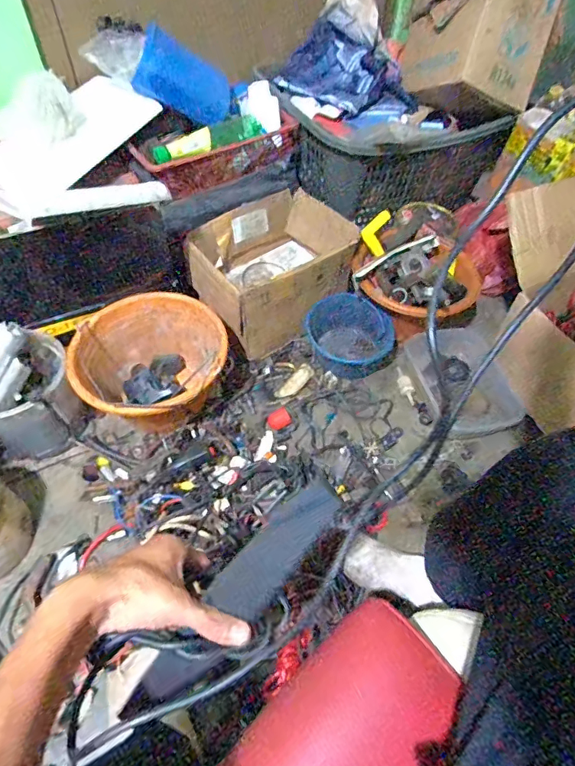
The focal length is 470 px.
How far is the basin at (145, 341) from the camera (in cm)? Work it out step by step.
Opposite edges: (64, 360), (227, 360)
Physical size ≈ 29.4 cm
Apparent size = 227 − 64 = 163 px
Distance = focal length × physical size ÷ apparent size = 470 × 29.4 ÷ 163 = 84.8 cm
